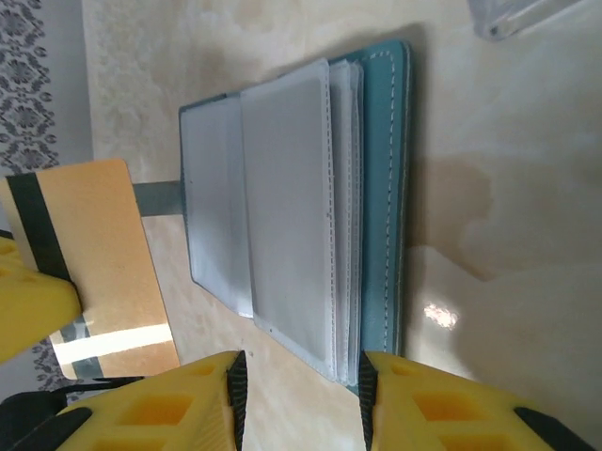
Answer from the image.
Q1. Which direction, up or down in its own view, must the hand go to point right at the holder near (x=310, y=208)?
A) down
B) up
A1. B)

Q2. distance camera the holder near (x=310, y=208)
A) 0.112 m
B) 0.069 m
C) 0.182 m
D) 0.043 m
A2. A)

